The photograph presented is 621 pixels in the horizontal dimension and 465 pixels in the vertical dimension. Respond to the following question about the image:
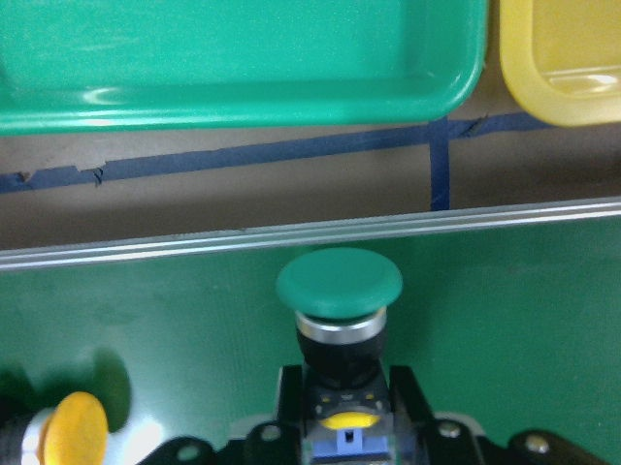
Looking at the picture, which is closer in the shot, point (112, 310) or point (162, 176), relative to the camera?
point (112, 310)

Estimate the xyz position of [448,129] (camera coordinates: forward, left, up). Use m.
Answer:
(0.235, -0.071, 0.054)

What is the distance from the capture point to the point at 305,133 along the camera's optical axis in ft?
0.766

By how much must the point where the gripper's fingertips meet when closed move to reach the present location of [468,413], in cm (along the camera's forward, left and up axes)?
(4.0, -5.7, -2.2)

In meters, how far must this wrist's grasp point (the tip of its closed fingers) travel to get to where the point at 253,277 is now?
0.057

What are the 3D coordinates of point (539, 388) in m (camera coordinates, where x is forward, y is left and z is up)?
(0.198, -0.100, -0.069)

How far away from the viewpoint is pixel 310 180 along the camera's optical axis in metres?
0.240

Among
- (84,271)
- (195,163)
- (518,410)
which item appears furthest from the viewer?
(195,163)

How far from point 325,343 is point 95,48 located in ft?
0.599

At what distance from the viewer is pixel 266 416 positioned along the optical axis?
13.9 cm

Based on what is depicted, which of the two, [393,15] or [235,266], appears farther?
[393,15]

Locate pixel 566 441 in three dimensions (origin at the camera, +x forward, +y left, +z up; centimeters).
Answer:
(10.6, -6.0, -5.0)

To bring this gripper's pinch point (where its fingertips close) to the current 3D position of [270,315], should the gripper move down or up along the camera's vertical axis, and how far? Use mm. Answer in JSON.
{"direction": "up", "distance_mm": 24}

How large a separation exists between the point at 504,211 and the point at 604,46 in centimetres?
11.4

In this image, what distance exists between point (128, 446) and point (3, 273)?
0.091 m

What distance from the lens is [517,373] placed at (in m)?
0.195

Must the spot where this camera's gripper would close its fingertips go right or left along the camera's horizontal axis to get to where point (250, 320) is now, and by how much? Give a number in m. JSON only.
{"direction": "left", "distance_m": 0.037}

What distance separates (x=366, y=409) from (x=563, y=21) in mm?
209

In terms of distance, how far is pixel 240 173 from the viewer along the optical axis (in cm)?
23.8

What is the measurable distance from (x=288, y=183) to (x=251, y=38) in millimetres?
74

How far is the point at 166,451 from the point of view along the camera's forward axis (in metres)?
0.104

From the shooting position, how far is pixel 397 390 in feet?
0.463

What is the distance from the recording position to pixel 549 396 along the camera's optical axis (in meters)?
0.199

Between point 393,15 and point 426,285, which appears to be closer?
point 426,285

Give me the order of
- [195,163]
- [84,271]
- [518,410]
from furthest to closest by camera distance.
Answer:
[195,163]
[518,410]
[84,271]

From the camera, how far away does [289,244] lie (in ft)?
0.583

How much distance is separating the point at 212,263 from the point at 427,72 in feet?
0.446
